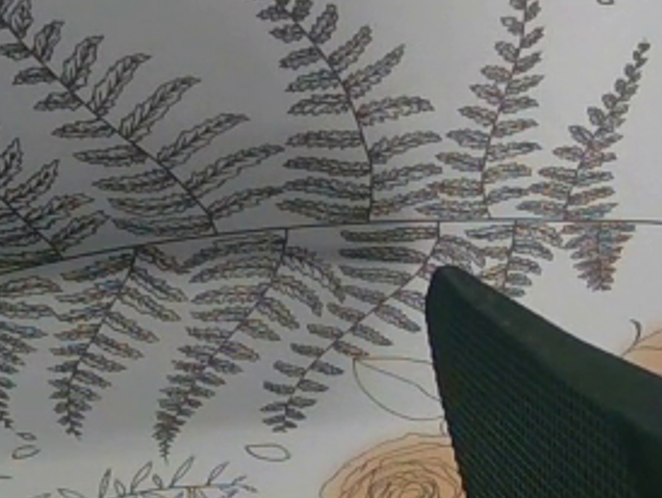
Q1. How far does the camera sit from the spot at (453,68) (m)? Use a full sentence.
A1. The image puts the spot at (453,68) at a depth of 0.140 meters.

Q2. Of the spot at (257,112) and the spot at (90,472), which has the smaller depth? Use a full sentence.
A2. Between the spot at (90,472) and the spot at (257,112), the nearer to the camera turns out to be the spot at (257,112).

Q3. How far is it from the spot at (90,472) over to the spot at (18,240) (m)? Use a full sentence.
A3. The vector from the spot at (90,472) to the spot at (18,240) has a length of 0.058 meters.

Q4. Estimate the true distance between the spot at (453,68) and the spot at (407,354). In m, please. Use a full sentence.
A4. The real-world distance between the spot at (453,68) and the spot at (407,354) is approximately 0.058 meters.

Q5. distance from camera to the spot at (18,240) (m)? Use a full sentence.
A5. The distance between the camera and the spot at (18,240) comes out to 0.143 meters.

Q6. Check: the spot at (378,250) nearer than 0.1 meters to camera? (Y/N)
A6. N.

